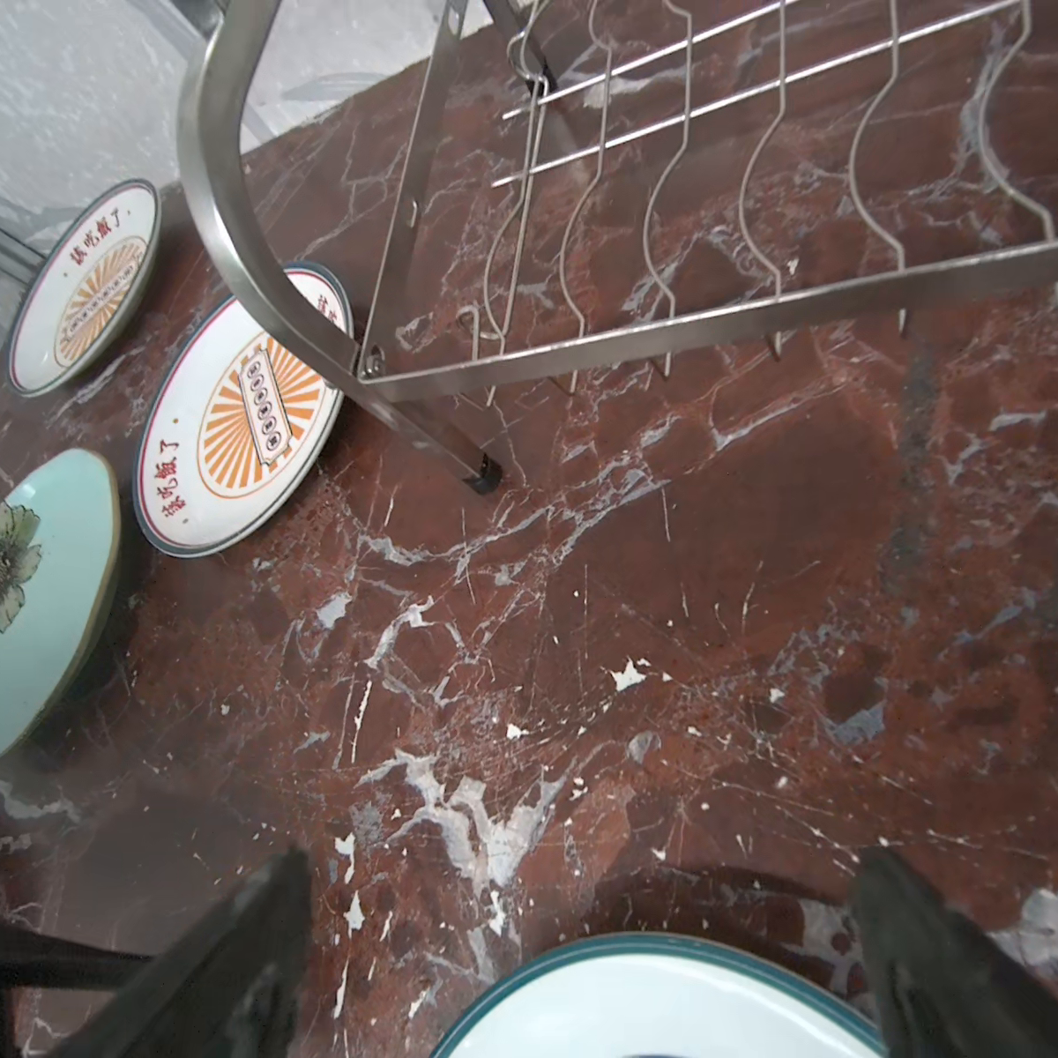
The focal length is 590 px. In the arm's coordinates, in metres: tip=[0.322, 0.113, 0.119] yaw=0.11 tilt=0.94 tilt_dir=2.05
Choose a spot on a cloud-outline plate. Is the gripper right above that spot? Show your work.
Cloud-outline plate: pixel (657, 997)
Where the gripper would land: (734, 836)
Offset right in the image: about -0.021 m
Offset up in the image: about -0.039 m
Image right, in the arm's axes = (cos(yaw), sin(yaw)) = (cos(0.11), sin(0.11)) = (0.994, 0.110)
Image up, in the arm's axes = (-sin(yaw), cos(yaw)) = (-0.110, 0.994)
Move = offset right * image right + offset up * image up = -0.021 * (0.994, 0.110) + (-0.039) * (-0.110, 0.994) = (-0.017, -0.041) m
New position = tip + move = (0.322, 0.113) + (-0.017, -0.041) = (0.305, 0.072) m
Length of the move = sqrt((-0.017)^2 + (-0.041)^2) = 0.044 m
Lined up (within 0.02 m)? 0.044 >= 0.02, so no
